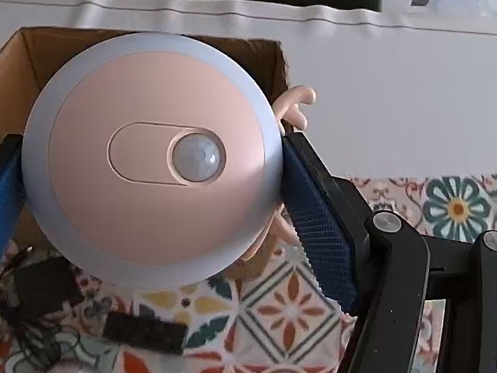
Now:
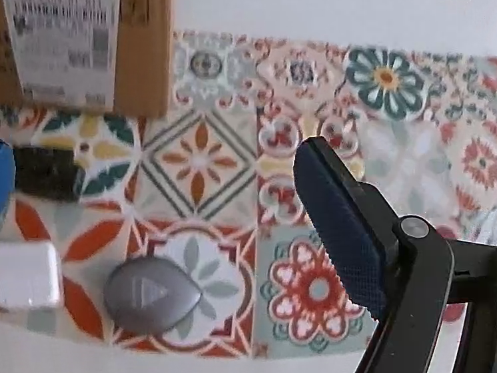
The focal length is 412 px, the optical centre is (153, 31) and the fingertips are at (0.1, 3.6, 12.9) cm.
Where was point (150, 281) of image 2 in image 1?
out of view
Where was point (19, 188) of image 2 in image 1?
[127, 341]
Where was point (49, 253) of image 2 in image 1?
out of view
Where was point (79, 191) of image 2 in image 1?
[184, 346]
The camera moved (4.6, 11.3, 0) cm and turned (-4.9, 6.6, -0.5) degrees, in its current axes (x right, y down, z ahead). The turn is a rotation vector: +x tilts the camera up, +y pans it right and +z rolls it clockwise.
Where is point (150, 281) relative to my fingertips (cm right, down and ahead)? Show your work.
Same point in image 1: out of view, so can't triangulate
Depth ≈ 21.8 cm
Right of the camera ≈ -0.2 cm
Down from the camera ≈ 15.1 cm
From the fingertips = (right, down, depth) − fingertips = (-0.2, 15.1, 21.8) − (0.1, 3.6, 12.9) = (-0.3, 11.5, 8.9) cm
If I closed now, would that point be between the fingertips? no
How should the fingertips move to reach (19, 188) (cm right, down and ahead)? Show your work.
Same point in image 1: (127, 341)
Lens distortion: too large to triangulate
Depth ≈ 28.0 cm
Right of the camera ≈ -10.0 cm
Down from the camera ≈ 11.7 cm
From the fingertips = (right, down, depth) − fingertips = (-10.0, 11.7, 28.0) − (0.1, 3.6, 12.9) = (-10.1, 8.1, 15.1) cm
If I closed now, would that point be between the fingertips? no
